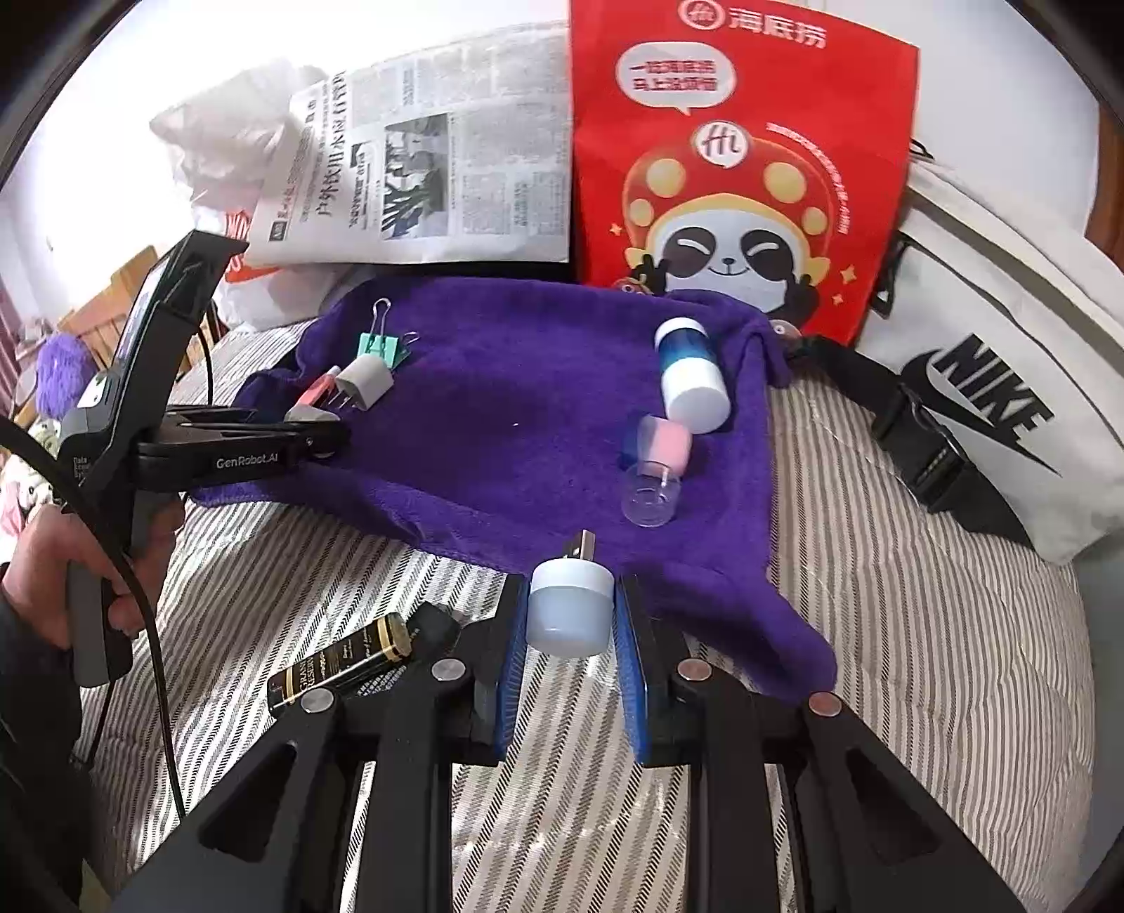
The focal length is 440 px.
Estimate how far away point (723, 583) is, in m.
0.15
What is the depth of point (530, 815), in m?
0.13
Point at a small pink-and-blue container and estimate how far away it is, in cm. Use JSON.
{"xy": [664, 443], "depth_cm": 21.5}
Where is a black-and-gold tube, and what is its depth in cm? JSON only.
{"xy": [345, 661], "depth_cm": 15.0}
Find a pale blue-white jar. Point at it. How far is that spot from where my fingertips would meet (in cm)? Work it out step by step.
Where the fingertips would meet: at (574, 596), depth: about 12.9 cm
Pale blue-white jar: at (570, 612), depth: about 10.5 cm
Ahead = object depth - fingertip depth = 10.5 - 12.9 = -2.4 cm
Right of the fingertips: about -0.1 cm
Down from the fingertips: about -0.3 cm
Total distance = sqrt(ahead^2 + right^2 + down^2) = sqrt((-2.4)^2 + (-0.1)^2 + (-0.3)^2) = 2.4 cm
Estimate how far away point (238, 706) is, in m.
0.14
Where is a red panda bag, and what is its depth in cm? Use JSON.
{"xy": [738, 162], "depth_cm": 21.0}
